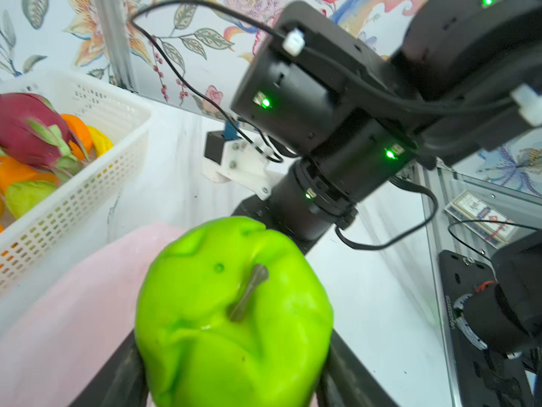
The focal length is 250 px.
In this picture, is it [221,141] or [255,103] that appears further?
[221,141]

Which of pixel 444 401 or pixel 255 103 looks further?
pixel 444 401

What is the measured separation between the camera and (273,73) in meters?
0.129

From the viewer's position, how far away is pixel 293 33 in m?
0.119

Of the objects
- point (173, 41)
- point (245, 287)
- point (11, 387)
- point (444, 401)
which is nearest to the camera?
point (245, 287)

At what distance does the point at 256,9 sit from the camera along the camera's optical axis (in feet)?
1.500

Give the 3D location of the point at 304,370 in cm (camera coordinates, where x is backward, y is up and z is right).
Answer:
(-6.9, -4.0, 0.8)

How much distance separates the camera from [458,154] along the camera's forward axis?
0.144 meters

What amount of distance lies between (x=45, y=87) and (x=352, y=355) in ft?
1.871

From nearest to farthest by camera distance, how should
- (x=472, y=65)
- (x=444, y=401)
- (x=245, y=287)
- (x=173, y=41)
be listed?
(x=245, y=287)
(x=472, y=65)
(x=444, y=401)
(x=173, y=41)

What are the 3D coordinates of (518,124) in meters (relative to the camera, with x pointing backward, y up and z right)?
(-0.122, 0.032, 0.103)

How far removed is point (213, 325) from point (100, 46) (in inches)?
28.05

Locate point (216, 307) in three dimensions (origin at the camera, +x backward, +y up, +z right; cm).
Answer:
(-7.0, -2.7, -1.6)

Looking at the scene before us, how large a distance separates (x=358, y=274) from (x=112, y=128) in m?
0.454

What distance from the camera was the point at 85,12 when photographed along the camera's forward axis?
467mm

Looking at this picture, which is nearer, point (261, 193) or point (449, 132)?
point (449, 132)

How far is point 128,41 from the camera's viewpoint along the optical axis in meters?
0.552

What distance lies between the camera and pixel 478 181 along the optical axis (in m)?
0.579

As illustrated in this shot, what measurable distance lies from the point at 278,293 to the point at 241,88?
0.346 ft

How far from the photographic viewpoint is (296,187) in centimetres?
18.7

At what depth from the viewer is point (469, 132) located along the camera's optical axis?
0.429 ft

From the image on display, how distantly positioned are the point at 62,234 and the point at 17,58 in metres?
0.347

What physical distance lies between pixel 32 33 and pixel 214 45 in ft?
1.119
